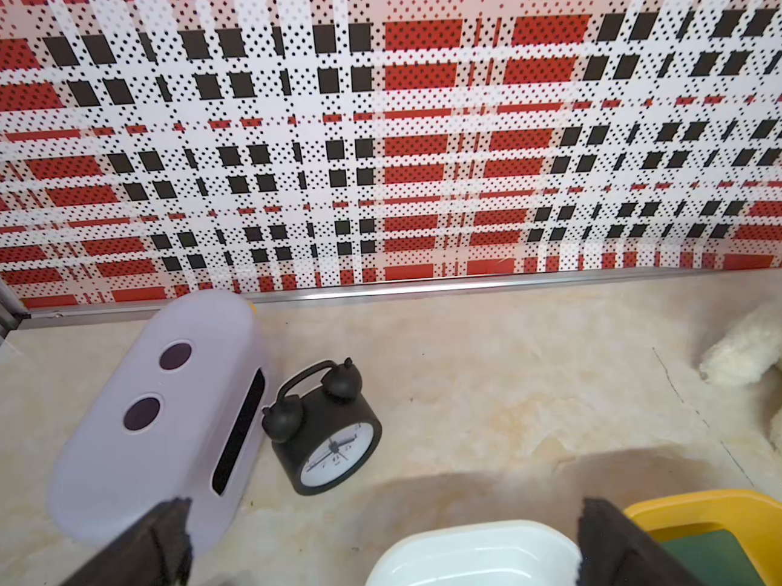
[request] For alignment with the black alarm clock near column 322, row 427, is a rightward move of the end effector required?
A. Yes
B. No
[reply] B
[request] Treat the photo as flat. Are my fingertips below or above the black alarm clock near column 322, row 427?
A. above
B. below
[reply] B
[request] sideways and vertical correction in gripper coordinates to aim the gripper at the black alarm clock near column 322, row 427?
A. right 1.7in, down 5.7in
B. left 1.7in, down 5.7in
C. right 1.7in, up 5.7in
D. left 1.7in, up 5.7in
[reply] B
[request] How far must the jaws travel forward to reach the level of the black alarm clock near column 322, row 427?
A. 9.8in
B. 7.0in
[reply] B
